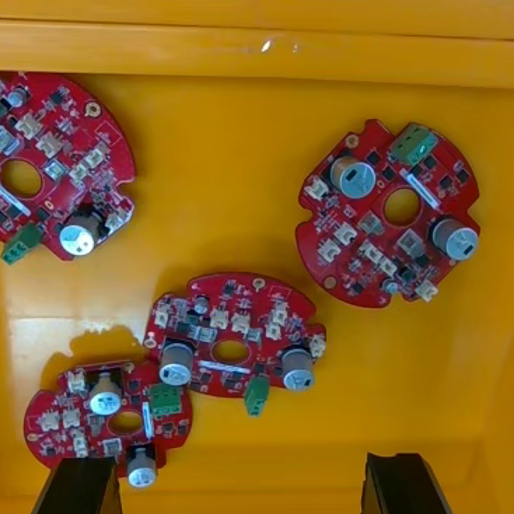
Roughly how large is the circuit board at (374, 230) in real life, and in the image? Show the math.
True size ≈ 9.0 cm
Opposite edges: (324, 287), (453, 144)
Size in pixels = √((453 - 324)² + (287 - 144)²) = 193 px
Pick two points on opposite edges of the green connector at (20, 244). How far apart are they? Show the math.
True size ≈ 2.0 cm
Opposite edges: (5, 259), (39, 228)
Size in pixels = √((39 - 5)² + (259 - 228)²) = 46 px
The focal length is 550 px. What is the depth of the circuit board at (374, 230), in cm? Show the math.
Depth = focal length · true size / size in pixels = 550 · 9.0 / 193 = 25.6 cm
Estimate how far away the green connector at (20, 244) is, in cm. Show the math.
Depth = focal length · true size / size in pixels = 550 · 2.0 / 46 = 23.9 cm
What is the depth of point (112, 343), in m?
0.294
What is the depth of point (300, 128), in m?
0.249
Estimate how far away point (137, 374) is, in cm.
29.2
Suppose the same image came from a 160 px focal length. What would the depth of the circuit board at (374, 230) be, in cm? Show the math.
Depth = focal length · true size / size in pixels = 160 · 9.0 / 193 = 7.5 cm
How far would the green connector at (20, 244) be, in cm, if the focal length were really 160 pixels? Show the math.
Depth = focal length · true size / size in pixels = 160 · 2.0 / 46 = 7.0 cm
